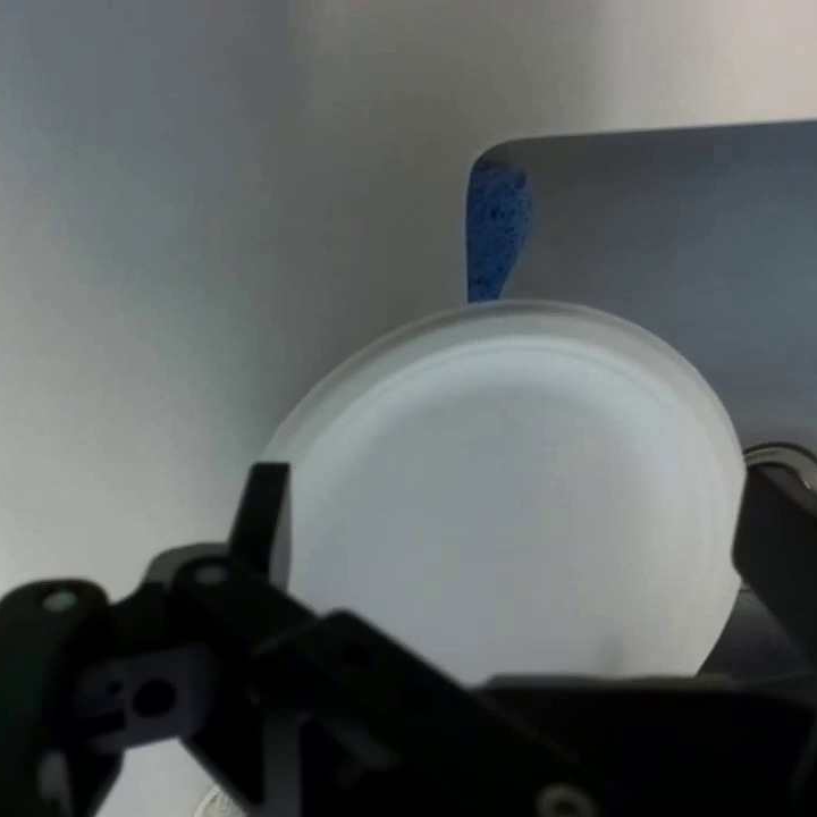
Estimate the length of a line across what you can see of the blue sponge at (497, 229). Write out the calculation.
Physical size ~ 2.6 cm
Edge pixels: (465, 227), (527, 232)
Apparent size = sqrt((527 - 465)**2 + (232 - 227)**2) = 62 px
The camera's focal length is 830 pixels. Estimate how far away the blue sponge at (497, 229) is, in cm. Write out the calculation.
Depth = focal length * physical size / apparent size = 830 * 2.6 / 62 = 34.8 cm
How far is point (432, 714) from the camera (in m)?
0.082
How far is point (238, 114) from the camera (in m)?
0.304
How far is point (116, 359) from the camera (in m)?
0.324
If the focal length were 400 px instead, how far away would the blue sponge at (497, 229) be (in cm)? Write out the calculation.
Depth = focal length * physical size / apparent size = 400 * 2.6 / 62 = 16.8 cm
